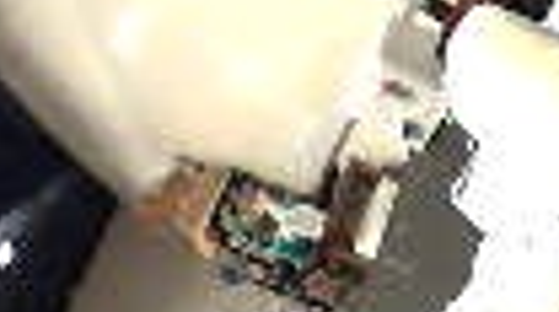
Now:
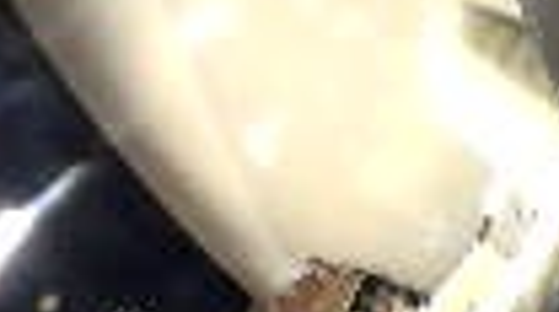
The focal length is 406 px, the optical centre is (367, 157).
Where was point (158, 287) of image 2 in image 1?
[26, 198]
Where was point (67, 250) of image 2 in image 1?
out of view
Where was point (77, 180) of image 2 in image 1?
out of view
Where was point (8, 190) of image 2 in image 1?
out of view
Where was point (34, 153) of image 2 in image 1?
out of view
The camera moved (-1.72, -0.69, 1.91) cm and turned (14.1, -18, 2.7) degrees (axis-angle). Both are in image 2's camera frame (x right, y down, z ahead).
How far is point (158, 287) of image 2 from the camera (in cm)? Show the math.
In image 1: (26, 198)
Lens distortion: too large to triangulate
Depth by eye ≈ 454.1 cm
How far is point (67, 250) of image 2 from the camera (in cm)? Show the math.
In image 1: out of view, so can't triangulate
Depth by eye ≈ 328.7 cm
